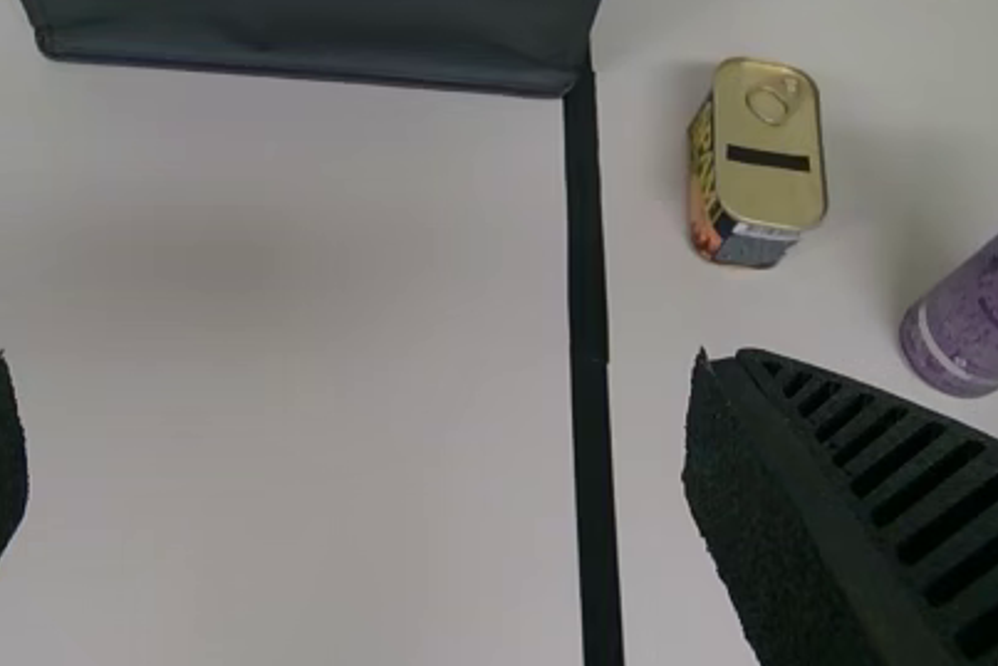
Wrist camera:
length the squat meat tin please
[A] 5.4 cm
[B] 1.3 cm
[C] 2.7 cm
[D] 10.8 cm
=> [D]
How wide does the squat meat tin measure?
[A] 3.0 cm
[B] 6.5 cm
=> [B]
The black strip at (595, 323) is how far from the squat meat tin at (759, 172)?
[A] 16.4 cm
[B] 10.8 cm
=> [B]
